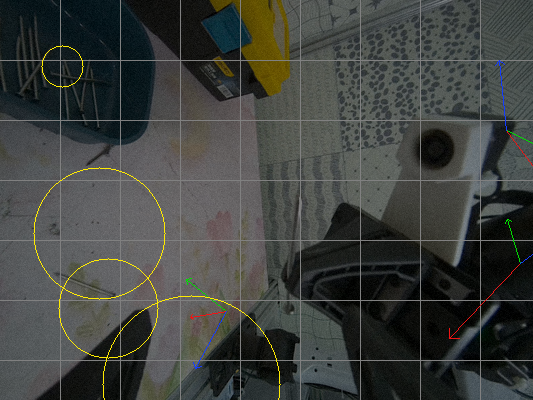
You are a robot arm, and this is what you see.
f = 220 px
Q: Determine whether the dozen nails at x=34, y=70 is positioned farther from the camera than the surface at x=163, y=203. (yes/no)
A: No.
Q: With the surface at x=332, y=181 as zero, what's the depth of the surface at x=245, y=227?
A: Approx. -11.1 cm.
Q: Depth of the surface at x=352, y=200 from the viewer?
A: Approx. 72.0 cm.
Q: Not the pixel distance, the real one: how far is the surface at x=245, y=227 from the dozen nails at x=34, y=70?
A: Approx. 49.8 cm.
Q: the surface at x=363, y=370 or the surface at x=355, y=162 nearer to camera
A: The surface at x=363, y=370.
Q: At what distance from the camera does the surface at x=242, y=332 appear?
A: Approx. 53.9 cm.
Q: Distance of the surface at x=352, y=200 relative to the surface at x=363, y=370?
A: Approx. 67.1 cm.
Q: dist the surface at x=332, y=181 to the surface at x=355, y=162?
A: Approx. 8.3 cm.
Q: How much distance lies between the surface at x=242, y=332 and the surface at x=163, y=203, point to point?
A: Approx. 35.9 cm.
